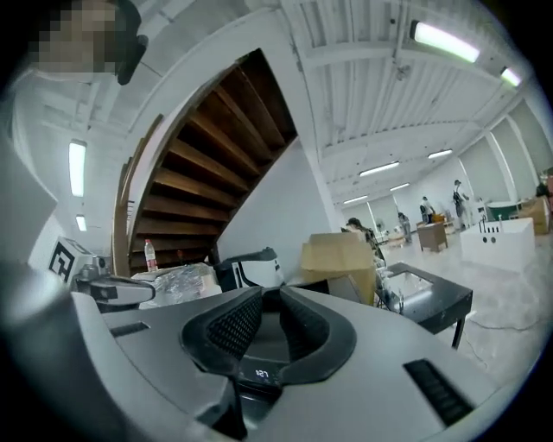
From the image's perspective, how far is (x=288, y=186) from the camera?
5.627 ft

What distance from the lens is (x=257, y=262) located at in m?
1.249

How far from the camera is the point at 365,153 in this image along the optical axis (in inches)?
93.00

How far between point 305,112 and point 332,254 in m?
1.449

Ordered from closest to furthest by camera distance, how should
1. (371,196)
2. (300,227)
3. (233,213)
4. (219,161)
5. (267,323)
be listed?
1. (267,323)
2. (219,161)
3. (300,227)
4. (233,213)
5. (371,196)

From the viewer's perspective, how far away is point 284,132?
1594 mm

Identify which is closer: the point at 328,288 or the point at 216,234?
the point at 328,288

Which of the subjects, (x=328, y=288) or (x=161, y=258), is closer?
(x=328, y=288)

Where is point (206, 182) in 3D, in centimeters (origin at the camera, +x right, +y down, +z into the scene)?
(-76.5, -42.2, 130.7)

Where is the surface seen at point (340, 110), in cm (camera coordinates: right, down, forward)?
(87.8, -150.3, 135.8)

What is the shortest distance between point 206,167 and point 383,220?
241.99 inches

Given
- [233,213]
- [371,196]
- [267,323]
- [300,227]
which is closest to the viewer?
[267,323]

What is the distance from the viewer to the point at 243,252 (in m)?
1.868

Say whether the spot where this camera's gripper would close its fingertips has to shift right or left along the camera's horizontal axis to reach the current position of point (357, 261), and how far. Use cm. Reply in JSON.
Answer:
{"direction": "right", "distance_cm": 61.1}

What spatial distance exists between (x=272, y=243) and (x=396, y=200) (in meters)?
5.906

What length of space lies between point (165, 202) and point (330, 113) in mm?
2246

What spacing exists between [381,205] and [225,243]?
5.884m

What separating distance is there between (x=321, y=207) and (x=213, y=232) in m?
1.560

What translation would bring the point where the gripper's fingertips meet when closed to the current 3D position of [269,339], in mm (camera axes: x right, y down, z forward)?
(-12, 291, 193)

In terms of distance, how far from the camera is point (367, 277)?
76.2 cm

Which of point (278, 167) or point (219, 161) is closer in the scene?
point (219, 161)

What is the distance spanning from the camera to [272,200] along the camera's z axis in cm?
175.7

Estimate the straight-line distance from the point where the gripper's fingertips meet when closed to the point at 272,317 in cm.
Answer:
44.9

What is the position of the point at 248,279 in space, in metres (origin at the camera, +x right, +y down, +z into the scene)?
(-0.271, 0.583, 1.222)

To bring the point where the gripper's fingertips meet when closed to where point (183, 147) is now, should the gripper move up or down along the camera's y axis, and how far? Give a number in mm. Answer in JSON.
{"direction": "up", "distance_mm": 653}

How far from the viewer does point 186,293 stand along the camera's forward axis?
2.031 feet

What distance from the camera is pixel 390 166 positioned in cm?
247.3
